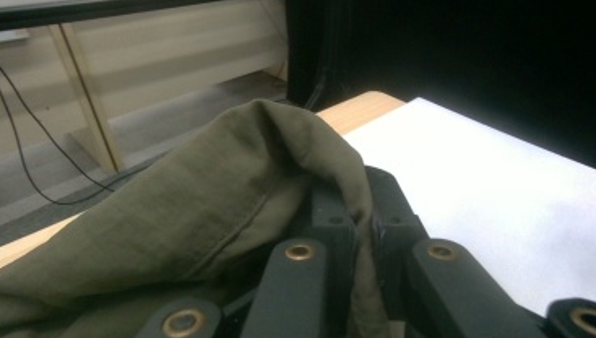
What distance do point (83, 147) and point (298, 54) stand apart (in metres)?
0.98

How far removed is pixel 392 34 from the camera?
1.34 m

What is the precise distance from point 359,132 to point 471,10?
2.757 feet

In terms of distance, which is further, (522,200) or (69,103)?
(69,103)

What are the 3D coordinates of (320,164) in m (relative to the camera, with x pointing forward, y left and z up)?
(0.100, -0.007, 0.001)

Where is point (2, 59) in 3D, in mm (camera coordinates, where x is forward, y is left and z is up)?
(1081, 864, 321)

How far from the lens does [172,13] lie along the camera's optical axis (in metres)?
1.40

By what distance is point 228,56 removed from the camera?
165.7 cm

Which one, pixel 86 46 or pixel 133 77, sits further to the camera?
pixel 133 77

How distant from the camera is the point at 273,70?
7.348ft

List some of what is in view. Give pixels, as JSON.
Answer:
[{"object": "fabric", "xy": [216, 215]}]

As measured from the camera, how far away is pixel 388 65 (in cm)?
140.0

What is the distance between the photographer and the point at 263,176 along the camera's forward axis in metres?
0.11

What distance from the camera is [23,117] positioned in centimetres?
116.3

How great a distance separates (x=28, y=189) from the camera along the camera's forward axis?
1378mm

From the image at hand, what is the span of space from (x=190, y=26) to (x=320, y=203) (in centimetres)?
157.0

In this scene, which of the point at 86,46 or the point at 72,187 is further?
the point at 72,187

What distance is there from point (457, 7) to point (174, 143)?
1298 mm
